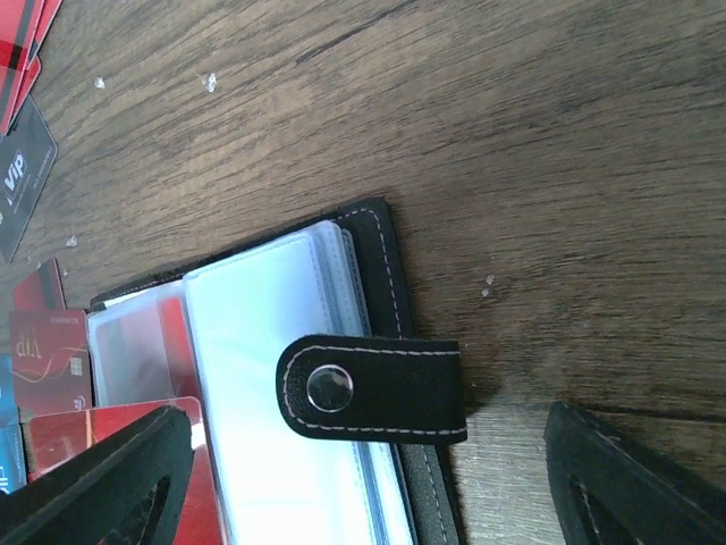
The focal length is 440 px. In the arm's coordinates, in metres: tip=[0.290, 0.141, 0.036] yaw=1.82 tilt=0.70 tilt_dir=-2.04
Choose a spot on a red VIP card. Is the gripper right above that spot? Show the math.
Red VIP card: at (51, 369)
Going straight down, the gripper lands at: (368, 432)
Error right in the picture: about -0.206 m
Error up in the picture: about -0.016 m (measured in the arm's xy plane; from this camera angle, the point appears above the landing spot)
Picture right, in the arm's axes = (cos(yaw), sin(yaw)) = (cos(1.82), sin(1.82)) = (-0.247, 0.969)
Picture up, in the arm's axes = (-sin(yaw), cos(yaw)) = (-0.969, -0.247)
Move = error right * picture right + error up * picture up = -0.206 * (-0.247, 0.969) + (-0.016) * (-0.969, -0.247) = (0.066, -0.196) m
Goal = tip + move = (0.290, 0.141) + (0.066, -0.196) = (0.356, -0.055) m
Length of the move = sqrt(0.066^2 + (-0.196)^2) = 0.207 m
Lined up (within 0.02 m)? 0.207 >= 0.02, so no
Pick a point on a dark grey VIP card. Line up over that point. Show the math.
Dark grey VIP card: at (28, 150)
Going straight down, the gripper lands at: (368, 432)
Error right in the picture: about -0.224 m
Error up in the picture: about 0.099 m
Picture right, in the arm's axes = (cos(yaw), sin(yaw)) = (cos(1.82), sin(1.82)) = (-0.247, 0.969)
Picture up, in the arm's axes = (-sin(yaw), cos(yaw)) = (-0.969, -0.247)
Move = error right * picture right + error up * picture up = -0.224 * (-0.247, 0.969) + 0.099 * (-0.969, -0.247) = (-0.041, -0.242) m
Goal = tip + move = (0.290, 0.141) + (-0.041, -0.242) = (0.249, -0.101) m
Length of the move = sqrt((-0.041)^2 + (-0.242)^2) = 0.245 m
Lined up to begin with (within 0.02 m)? 0.245 >= 0.02, so no
